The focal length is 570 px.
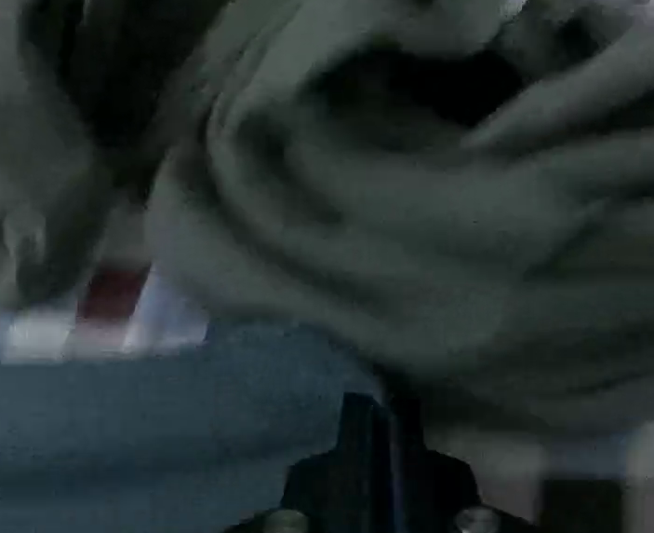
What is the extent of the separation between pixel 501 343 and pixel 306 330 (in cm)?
4.7

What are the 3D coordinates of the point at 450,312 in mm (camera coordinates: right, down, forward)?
(24, 9, 109)

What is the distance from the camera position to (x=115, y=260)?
0.611ft

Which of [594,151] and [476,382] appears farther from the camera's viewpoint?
[476,382]

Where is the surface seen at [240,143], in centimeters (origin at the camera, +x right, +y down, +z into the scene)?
(-1.8, -2.5, 11.5)

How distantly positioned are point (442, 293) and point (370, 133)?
0.034 metres

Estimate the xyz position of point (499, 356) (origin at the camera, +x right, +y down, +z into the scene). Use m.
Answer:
(0.034, 0.018, 0.110)

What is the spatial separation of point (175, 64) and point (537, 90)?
131mm

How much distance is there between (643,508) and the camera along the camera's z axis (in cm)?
12.1

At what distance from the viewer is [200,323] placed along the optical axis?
16.7cm

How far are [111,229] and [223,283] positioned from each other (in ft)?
0.246

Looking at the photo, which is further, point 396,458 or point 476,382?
point 476,382

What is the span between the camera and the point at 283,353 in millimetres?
135

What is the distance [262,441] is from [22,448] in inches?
2.61

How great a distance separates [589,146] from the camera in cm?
9.7

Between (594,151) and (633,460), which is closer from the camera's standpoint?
(594,151)

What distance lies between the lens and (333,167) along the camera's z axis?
111 millimetres

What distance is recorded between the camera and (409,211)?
10.6cm

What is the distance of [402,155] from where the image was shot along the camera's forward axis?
0.107 m

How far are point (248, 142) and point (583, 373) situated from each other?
90 millimetres

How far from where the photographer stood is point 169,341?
166 mm

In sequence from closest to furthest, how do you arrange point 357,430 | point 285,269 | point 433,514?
point 433,514 → point 357,430 → point 285,269

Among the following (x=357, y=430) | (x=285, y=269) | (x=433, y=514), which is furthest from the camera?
(x=285, y=269)
